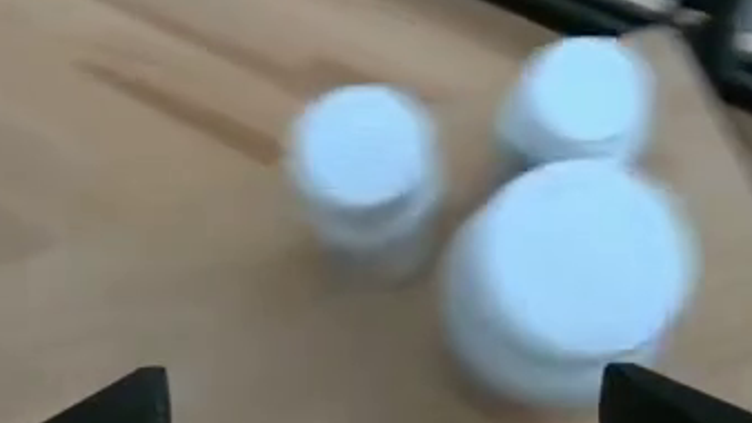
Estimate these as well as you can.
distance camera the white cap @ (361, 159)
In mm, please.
Depth: 227 mm.
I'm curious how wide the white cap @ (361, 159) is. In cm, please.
I'd estimate 4.6 cm.
